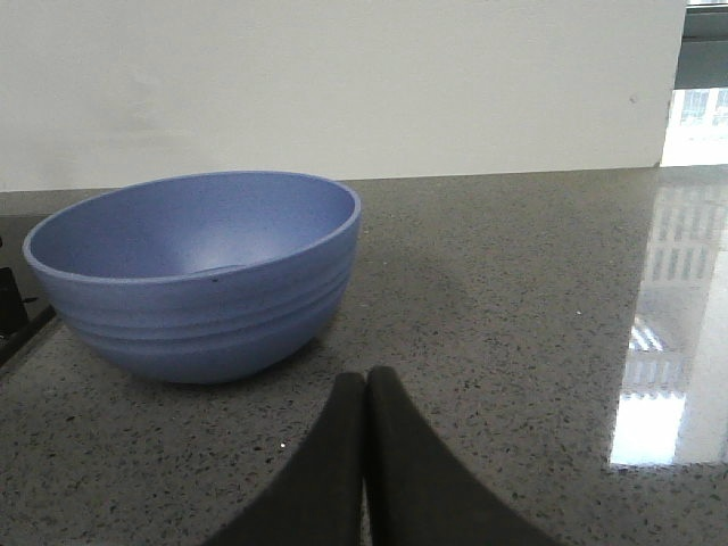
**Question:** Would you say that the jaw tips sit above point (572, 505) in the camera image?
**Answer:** Yes

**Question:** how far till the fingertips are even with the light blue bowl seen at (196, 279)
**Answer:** 85 millimetres

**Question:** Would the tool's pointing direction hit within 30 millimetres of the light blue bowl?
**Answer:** No

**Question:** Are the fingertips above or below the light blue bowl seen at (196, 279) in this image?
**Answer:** Below

